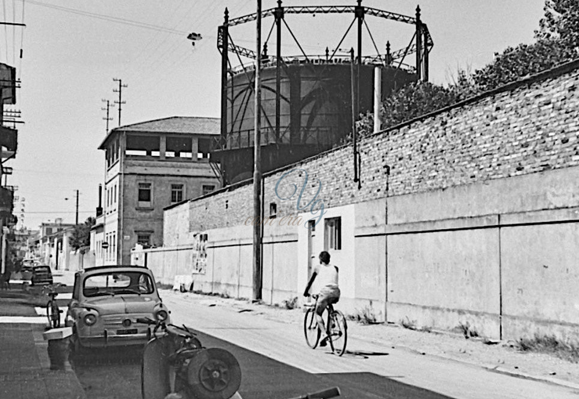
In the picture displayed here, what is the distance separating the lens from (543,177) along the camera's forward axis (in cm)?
1325

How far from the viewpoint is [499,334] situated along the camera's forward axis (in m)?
14.2

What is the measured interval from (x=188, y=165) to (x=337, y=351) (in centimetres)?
5329

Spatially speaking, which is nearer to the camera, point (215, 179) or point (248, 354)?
point (248, 354)

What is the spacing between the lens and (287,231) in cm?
2597

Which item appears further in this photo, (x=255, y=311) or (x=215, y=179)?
(x=215, y=179)

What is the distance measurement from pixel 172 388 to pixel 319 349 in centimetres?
876

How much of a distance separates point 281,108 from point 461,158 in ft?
74.2

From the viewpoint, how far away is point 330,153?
75.9ft

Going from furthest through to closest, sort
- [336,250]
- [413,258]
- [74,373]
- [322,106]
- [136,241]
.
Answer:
[136,241] → [322,106] → [336,250] → [413,258] → [74,373]

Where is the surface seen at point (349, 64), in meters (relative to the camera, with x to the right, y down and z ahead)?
(2.93, -6.54, 37.69)

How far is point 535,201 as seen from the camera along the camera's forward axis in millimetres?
13411

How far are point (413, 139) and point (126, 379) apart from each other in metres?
10.0

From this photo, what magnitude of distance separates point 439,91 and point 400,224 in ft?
39.2

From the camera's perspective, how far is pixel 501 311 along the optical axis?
14232mm

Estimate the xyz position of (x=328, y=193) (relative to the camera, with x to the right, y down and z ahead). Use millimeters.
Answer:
(1163, -178, 22943)

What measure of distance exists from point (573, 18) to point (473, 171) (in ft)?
29.3

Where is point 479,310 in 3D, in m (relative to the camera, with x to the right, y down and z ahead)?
(3.63, 2.13, 14.88)

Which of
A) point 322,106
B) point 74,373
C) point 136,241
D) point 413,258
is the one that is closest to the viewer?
point 74,373

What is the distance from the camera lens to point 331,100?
125 ft

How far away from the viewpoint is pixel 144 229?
64.2 metres

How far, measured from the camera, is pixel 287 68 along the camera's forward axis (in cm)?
3815
